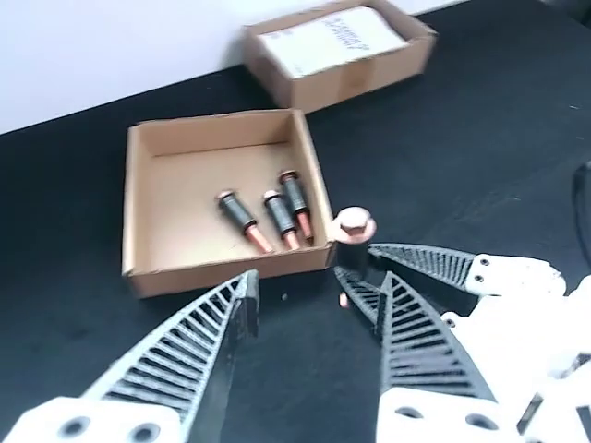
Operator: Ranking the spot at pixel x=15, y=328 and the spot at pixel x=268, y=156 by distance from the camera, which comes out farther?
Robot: The spot at pixel x=268, y=156 is further.
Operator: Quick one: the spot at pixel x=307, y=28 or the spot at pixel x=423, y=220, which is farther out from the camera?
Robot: the spot at pixel x=307, y=28
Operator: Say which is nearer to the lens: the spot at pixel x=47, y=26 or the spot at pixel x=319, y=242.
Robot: The spot at pixel x=319, y=242, I think.
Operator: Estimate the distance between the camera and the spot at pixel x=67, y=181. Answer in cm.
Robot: Roughly 35.8 cm from the viewpoint.
